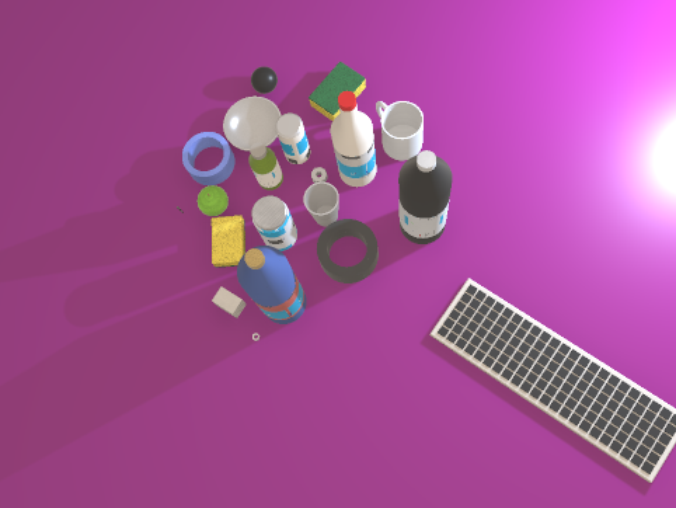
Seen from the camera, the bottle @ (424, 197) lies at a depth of 1.24 metres.
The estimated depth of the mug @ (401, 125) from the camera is 1.54 metres.
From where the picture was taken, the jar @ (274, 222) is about 1.36 metres away.
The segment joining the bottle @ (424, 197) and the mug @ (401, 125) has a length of 0.35 metres.
